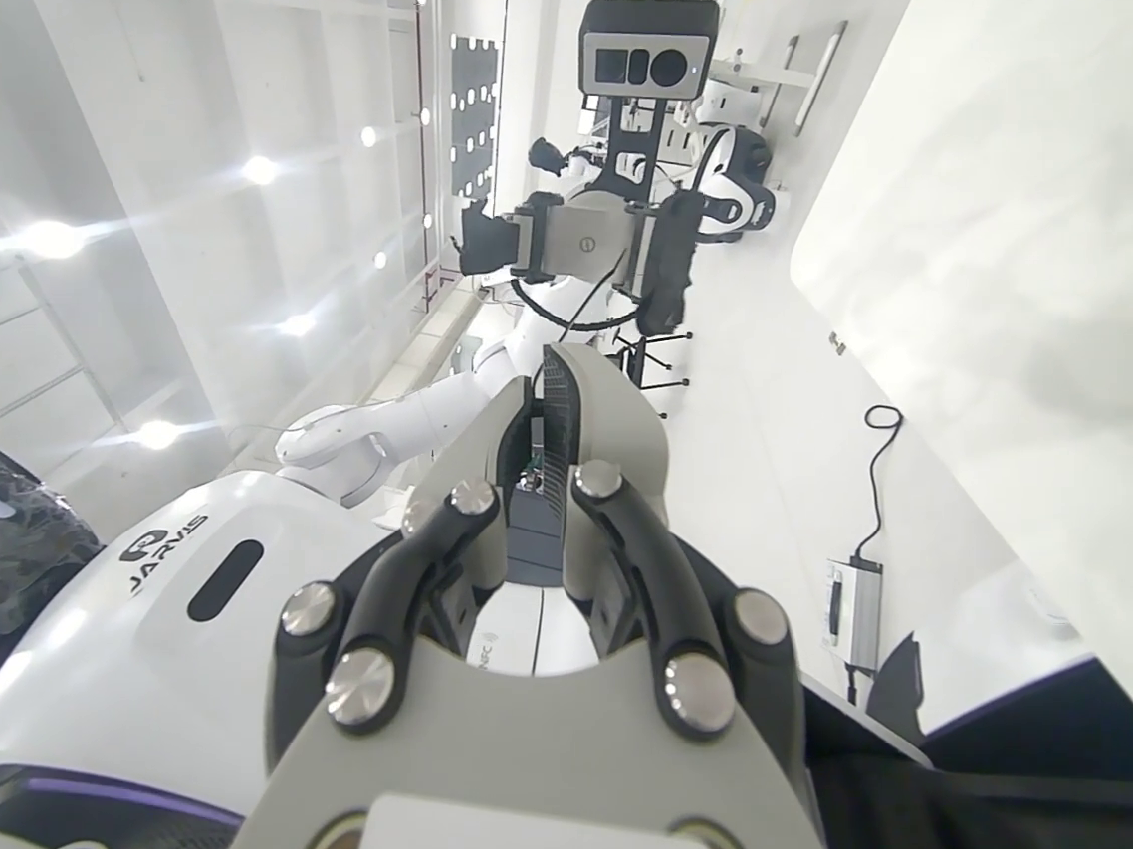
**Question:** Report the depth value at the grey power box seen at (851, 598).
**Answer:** 120.1 centimeters

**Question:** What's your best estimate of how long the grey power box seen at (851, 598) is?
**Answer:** 24.9 centimeters

